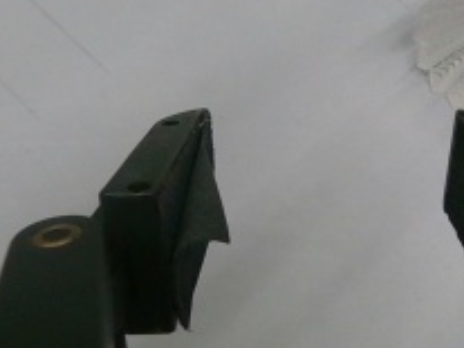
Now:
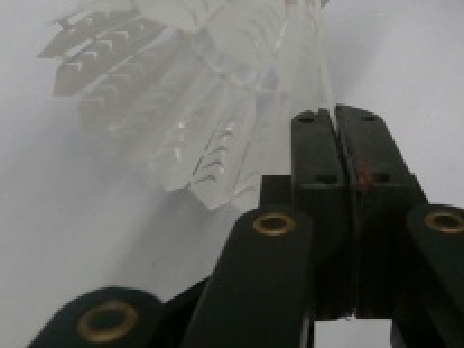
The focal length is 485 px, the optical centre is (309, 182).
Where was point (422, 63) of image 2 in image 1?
out of view
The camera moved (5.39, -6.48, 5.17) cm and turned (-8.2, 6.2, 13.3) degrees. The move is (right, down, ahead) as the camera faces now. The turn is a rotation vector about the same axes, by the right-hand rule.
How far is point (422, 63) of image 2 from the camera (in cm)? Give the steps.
In image 1: out of view, so can't triangulate
Estimated depth ~ 17.4 cm
